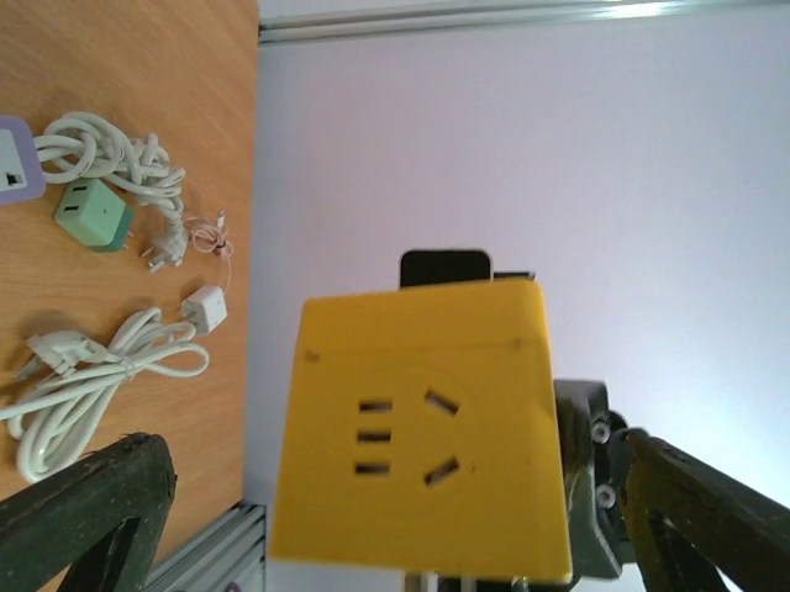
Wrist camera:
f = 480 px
Is the green adapter at pixel (91,212) situated farther than 67 cm from the tips of the gripper's fingers, straight-line?
A: No
B: Yes
Answer: A
Does the purple power strip at pixel (22,184) have to move left or right to be centred horizontally in the picture?
A: left
B: right
Answer: B
